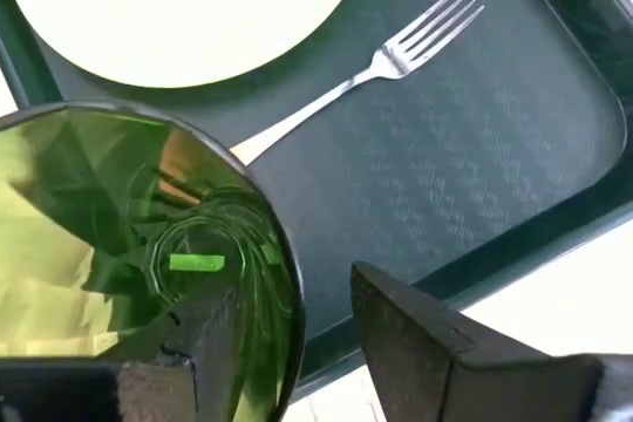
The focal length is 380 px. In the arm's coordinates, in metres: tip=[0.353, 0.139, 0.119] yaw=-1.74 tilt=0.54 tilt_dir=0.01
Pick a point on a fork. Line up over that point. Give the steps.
Fork: at (417, 42)
Spot straight below the gripper: (306, 275)
Error right in the picture: about 0.076 m
Error up in the picture: about 0.151 m
Picture right, in the arm's axes = (cos(yaw), sin(yaw)) = (cos(-1.74), sin(-1.74)) = (-0.168, -0.986)
Picture up, in the arm's axes = (-sin(yaw), cos(yaw)) = (0.986, -0.168)
Move = error right * picture right + error up * picture up = 0.076 * (-0.168, -0.986) + 0.151 * (0.986, -0.168) = (0.136, -0.100) m
Goal = tip + move = (0.353, 0.139) + (0.136, -0.100) = (0.489, 0.039) m
Distance to move = sqrt(0.136^2 + (-0.100)^2) = 0.169 m
Lined up before the move (within 0.02 m)? 0.169 >= 0.02, so no
